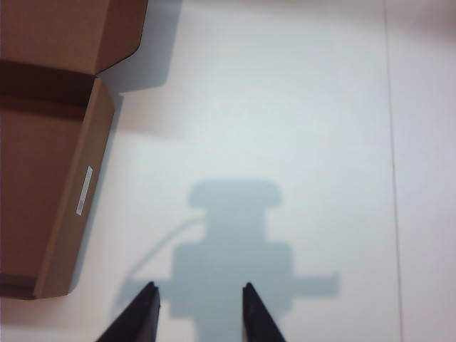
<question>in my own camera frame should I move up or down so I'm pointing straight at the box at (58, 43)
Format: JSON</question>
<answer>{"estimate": "up"}</answer>
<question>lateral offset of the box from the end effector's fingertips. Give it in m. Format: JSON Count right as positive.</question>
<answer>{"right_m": -0.153}</answer>
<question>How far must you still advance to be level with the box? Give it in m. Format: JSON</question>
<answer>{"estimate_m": 0.244}</answer>
